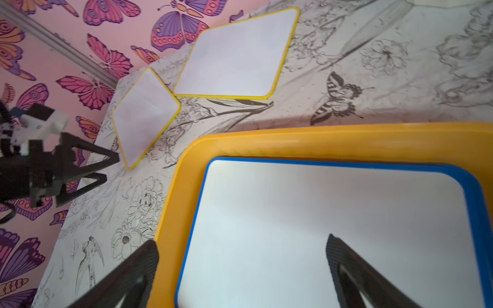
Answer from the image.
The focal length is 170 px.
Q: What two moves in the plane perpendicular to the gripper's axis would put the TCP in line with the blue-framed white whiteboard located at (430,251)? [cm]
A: right: 17.9 centimetres / down: 6.6 centimetres
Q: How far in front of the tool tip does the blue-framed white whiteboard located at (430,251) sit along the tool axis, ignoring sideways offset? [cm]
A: about 4.7 centimetres
